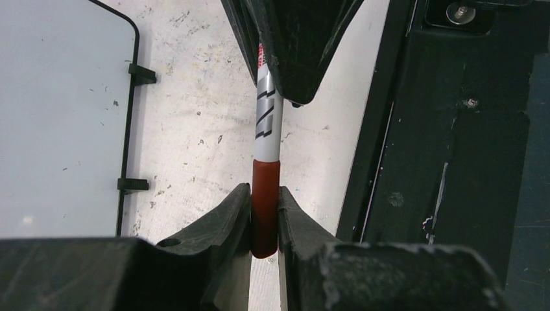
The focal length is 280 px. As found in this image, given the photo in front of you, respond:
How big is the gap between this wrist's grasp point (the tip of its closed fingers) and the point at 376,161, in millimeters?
196

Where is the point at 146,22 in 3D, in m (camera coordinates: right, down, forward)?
(-0.178, -0.191, 0.389)

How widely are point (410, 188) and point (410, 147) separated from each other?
44 millimetres

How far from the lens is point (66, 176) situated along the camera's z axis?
10.95 inches

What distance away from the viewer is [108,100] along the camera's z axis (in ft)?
1.051

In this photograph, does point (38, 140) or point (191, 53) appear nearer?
point (38, 140)

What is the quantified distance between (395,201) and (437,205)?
0.041 metres

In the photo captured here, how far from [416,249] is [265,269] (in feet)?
0.948

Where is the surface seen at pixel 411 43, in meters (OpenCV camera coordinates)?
(0.160, -0.134, 0.323)

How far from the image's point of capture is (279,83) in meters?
0.093

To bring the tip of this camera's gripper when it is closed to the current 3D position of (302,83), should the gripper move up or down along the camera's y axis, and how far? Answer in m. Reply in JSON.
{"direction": "up", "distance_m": 0.042}

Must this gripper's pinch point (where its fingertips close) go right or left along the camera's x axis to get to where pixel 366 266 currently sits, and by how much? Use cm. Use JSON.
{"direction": "right", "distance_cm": 1.6}

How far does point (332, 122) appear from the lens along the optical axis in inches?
12.56

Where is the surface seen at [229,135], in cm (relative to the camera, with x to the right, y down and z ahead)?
(-5.3, -2.8, 33.6)

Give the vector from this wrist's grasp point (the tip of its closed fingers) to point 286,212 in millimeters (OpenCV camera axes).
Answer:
(10, 2, -48)

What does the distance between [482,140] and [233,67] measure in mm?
291

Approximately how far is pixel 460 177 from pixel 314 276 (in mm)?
315

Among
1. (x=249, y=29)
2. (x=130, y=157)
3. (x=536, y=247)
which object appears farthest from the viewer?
(x=130, y=157)

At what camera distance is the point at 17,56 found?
0.258 meters

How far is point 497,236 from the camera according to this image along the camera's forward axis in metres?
0.270

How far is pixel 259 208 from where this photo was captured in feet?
0.364

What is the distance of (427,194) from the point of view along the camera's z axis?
288mm

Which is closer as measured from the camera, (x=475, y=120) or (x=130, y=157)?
(x=475, y=120)

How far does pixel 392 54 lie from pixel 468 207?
7.31 inches

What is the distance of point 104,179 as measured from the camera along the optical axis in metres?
0.307

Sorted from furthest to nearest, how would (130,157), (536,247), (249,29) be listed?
(130,157)
(536,247)
(249,29)

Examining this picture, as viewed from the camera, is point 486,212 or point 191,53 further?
point 191,53
